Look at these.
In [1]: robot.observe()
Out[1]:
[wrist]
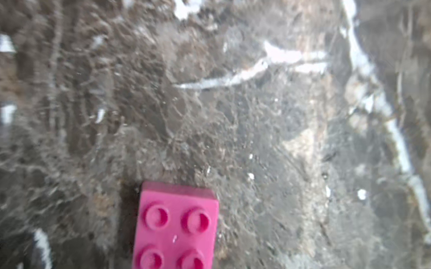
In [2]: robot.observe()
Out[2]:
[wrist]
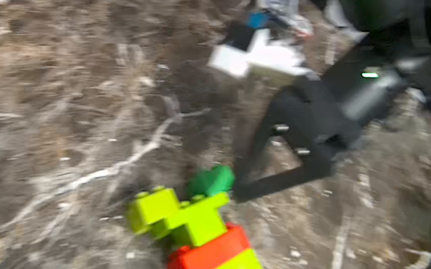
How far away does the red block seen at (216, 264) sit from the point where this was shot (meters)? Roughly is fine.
0.28 m

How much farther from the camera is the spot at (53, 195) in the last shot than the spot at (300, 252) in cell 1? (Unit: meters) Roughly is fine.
0.10 m

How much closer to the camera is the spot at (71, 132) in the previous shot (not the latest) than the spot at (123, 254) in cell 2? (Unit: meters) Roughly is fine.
0.13 m

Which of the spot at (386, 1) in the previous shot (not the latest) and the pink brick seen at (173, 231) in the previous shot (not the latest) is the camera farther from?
The spot at (386, 1) in the previous shot (not the latest)

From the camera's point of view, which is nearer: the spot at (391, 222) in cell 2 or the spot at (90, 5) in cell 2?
The spot at (90, 5) in cell 2

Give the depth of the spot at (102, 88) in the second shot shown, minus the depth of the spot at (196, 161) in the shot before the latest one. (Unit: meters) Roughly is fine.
0.17 m

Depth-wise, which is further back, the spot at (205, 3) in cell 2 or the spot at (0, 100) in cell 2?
The spot at (205, 3) in cell 2

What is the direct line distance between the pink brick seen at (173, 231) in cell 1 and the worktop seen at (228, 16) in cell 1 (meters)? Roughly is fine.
0.09 m

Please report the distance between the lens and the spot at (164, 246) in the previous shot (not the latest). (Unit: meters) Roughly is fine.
0.14 m

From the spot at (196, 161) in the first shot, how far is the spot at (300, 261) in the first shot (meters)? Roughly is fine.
0.06 m

